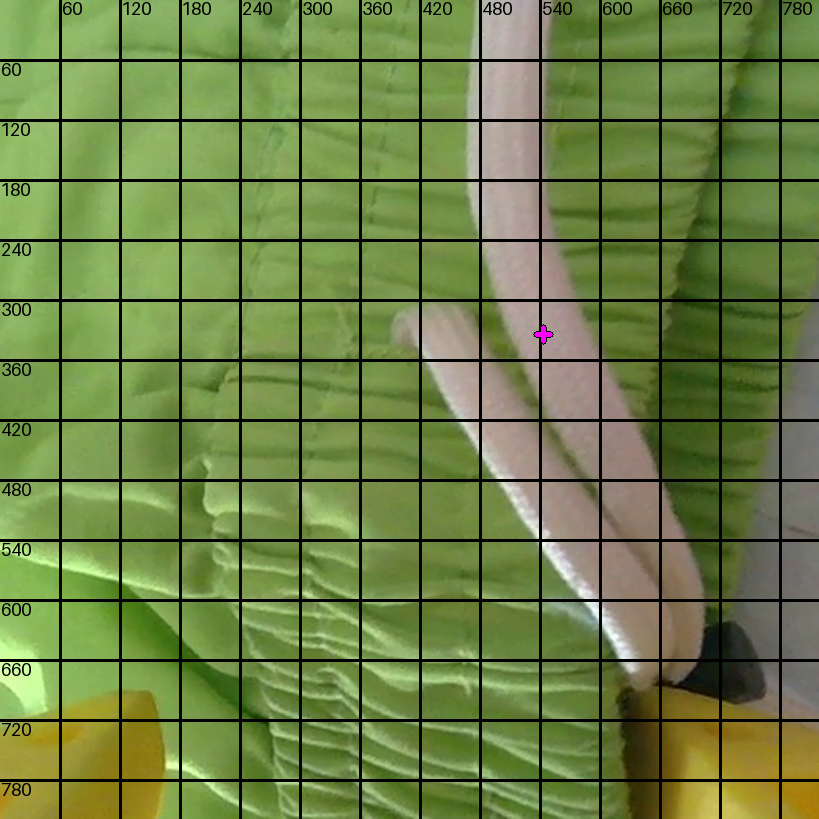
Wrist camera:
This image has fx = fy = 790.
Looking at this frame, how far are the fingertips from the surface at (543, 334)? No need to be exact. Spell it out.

five centimetres

